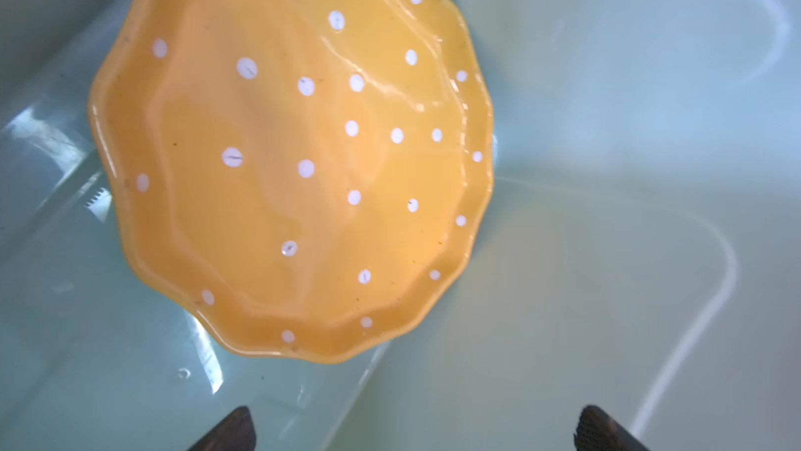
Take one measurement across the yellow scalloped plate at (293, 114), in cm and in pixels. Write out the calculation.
Real size: about 19.3 cm
Edges: (100, 150), (490, 150)
Apparent size = 490 - 100 = 390 px
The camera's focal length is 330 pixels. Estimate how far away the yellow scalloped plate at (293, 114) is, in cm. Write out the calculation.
Depth = focal length * real size / apparent size = 330 * 19.3 / 390 = 16.3 cm
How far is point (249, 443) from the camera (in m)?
0.091
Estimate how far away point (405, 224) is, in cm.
20.8
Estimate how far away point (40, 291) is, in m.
0.127
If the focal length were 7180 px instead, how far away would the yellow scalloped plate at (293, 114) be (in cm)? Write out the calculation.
Depth = focal length * real size / apparent size = 7180 * 19.3 / 390 = 355.3 cm
